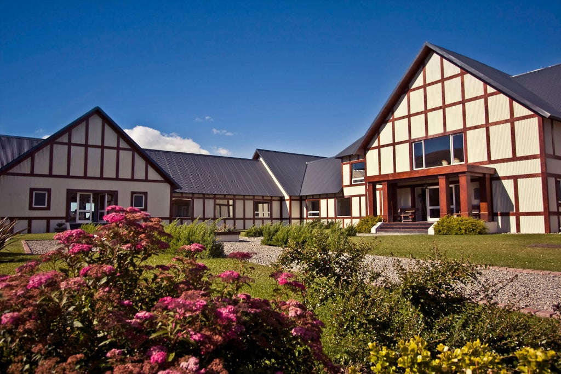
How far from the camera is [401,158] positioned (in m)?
23.5

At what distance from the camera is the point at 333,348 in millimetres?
3830

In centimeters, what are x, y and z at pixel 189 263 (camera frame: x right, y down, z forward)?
(-64, 54, 280)

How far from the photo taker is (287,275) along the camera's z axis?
10.1 feet

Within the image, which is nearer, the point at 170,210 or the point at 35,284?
the point at 35,284

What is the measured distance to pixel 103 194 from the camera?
938 inches

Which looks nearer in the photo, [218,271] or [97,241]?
[97,241]

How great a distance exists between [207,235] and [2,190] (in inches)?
601

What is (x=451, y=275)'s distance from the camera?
159 inches

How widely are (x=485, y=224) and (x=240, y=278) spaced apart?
1840cm

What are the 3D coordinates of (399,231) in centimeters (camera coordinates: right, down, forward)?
(622, 236, 2091)

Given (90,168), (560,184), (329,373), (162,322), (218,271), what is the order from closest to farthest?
(162,322) → (329,373) → (218,271) → (560,184) → (90,168)

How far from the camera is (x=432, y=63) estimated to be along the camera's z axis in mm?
22188

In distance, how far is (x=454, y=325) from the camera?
3.53m

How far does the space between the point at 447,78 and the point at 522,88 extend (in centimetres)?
394

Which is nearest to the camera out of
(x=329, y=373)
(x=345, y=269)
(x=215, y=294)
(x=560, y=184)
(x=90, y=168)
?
(x=329, y=373)

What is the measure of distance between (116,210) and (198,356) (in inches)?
55.0

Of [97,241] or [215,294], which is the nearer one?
[97,241]

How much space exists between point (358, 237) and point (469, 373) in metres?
15.4

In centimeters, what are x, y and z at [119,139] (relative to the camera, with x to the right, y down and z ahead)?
(-972, -287, 2400)

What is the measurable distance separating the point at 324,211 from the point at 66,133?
1774 centimetres

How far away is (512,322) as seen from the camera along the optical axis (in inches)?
134

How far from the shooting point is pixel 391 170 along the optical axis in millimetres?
23938
